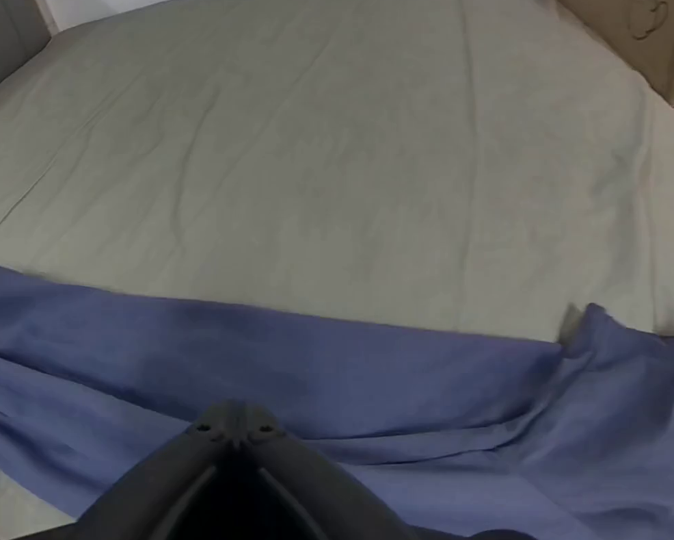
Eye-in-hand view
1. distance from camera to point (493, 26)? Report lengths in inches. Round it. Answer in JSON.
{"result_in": 23}
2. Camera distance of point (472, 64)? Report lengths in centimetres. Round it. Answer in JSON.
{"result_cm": 49}
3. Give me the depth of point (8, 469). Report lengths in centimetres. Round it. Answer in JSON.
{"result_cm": 18}
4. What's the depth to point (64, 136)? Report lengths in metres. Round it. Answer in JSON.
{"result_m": 0.42}
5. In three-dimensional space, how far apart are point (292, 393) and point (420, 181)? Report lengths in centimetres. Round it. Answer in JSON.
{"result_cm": 22}
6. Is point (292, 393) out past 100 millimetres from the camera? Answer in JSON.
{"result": true}
